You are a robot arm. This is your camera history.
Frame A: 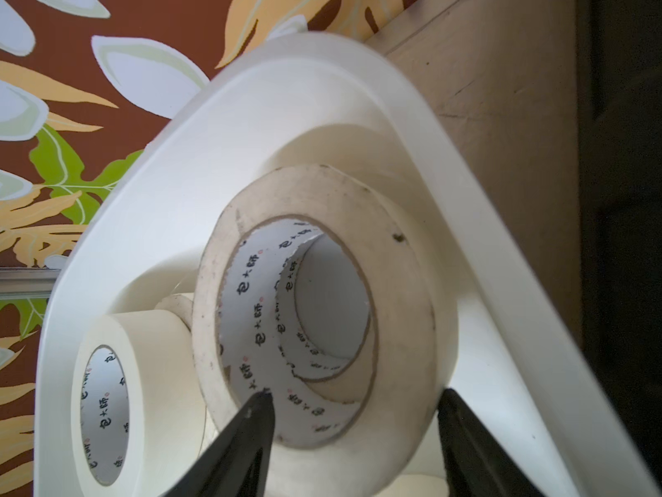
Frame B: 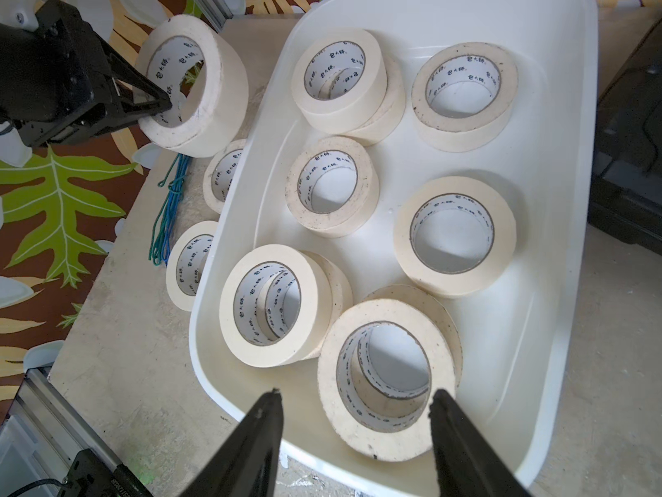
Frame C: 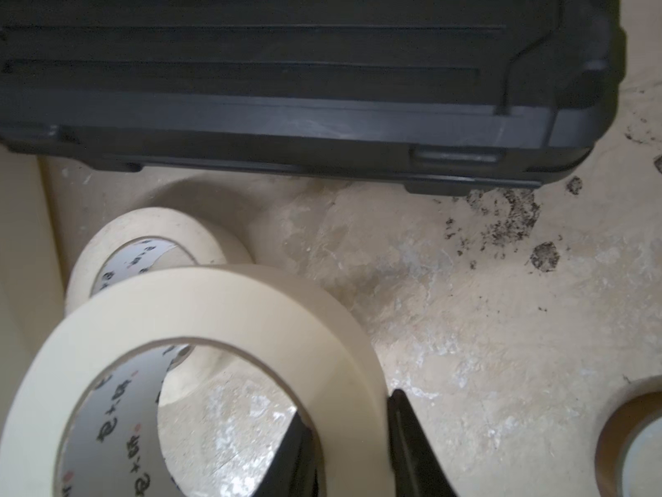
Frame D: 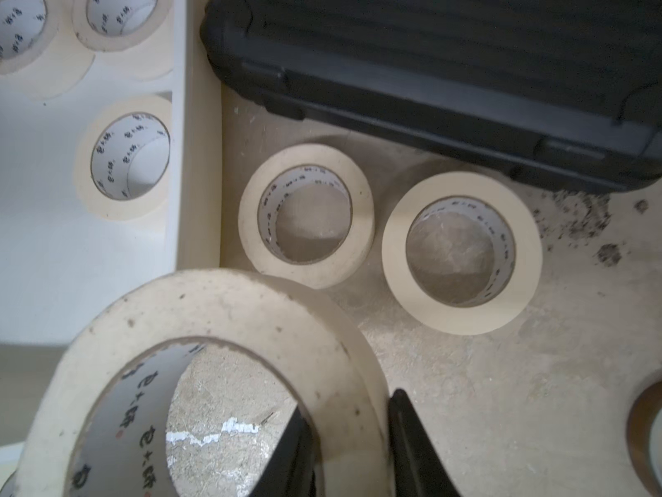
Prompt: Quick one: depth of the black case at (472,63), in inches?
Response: Roughly 7.2 in

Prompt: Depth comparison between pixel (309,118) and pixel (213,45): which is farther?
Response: Pixel (309,118)

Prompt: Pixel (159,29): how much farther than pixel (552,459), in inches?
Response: Roughly 3.4 in

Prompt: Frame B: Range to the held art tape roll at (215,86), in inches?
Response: Roughly 10.4 in

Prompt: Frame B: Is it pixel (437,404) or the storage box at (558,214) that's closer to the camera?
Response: Pixel (437,404)

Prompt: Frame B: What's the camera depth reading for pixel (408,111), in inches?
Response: Roughly 14.4 in

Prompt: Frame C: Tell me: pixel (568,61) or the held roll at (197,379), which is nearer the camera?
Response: Pixel (568,61)

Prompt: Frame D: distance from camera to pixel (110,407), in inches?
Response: Roughly 3.7 in

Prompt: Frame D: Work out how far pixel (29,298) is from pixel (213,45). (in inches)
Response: Roughly 11.8 in

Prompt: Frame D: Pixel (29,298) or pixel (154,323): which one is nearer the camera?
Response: Pixel (154,323)

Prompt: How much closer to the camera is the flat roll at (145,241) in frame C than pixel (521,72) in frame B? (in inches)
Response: 4.6 in

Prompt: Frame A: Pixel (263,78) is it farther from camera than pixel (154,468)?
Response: No

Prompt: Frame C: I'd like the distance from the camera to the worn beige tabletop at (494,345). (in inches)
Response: Roughly 6.9 in

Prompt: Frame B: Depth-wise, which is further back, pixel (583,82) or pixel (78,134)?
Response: Pixel (78,134)

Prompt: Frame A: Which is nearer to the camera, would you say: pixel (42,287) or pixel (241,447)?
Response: Pixel (241,447)

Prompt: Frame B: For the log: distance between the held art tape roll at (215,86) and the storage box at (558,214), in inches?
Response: Roughly 12.4 in

